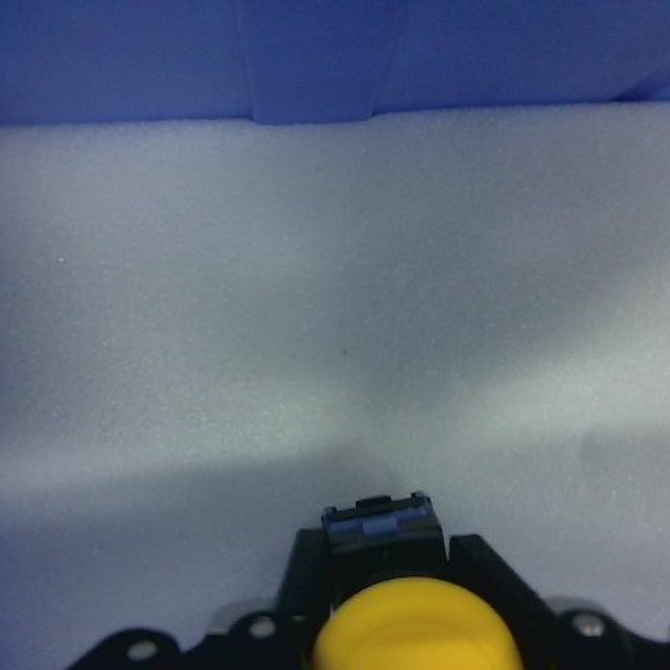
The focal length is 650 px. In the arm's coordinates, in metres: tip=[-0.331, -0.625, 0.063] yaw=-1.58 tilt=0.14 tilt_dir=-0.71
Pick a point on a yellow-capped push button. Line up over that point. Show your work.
Yellow-capped push button: pixel (413, 635)
Going straight down, the gripper lands at: (372, 526)
Error right in the image ~ -0.004 m
Error up in the image ~ 0.007 m, after correcting for the viewing angle (in raw pixels, the point is below the landing spot)
Image right, in the arm's axes = (cos(yaw), sin(yaw)) = (cos(-1.58), sin(-1.58)) = (-0.009, -1.000)
Image up, in the arm's axes = (-sin(yaw), cos(yaw)) = (1.000, -0.009)
Move = error right * image right + error up * image up = -0.004 * (-0.009, -1.000) + 0.007 * (1.000, -0.009) = (0.007, 0.004) m
New position = tip + move = (-0.331, -0.625) + (0.007, 0.004) = (-0.324, -0.621) m
Distance to move = sqrt(0.007**2 + 0.004**2) = 0.008 m
Lined up before the move (within 0.02 m)? 0.008 < 0.02, so yes
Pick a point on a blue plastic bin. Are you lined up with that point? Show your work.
Blue plastic bin: pixel (311, 55)
Going straight down, the gripper lands at: (372, 526)
Error right in the image ~ -0.018 m
Error up in the image ~ 0.120 m
Image right, in the arm's axes = (cos(yaw), sin(yaw)) = (cos(-1.58), sin(-1.58)) = (-0.009, -1.000)
Image up, in the arm's axes = (-sin(yaw), cos(yaw)) = (1.000, -0.009)
Move = error right * image right + error up * image up = -0.018 * (-0.009, -1.000) + 0.120 * (1.000, -0.009) = (0.120, 0.017) m
New position = tip + move = (-0.331, -0.625) + (0.120, 0.017) = (-0.211, -0.608) m
Distance to move = sqrt(0.120**2 + 0.017**2) = 0.121 m
Lined up (within 0.02 m)? 0.121 >= 0.02, so no
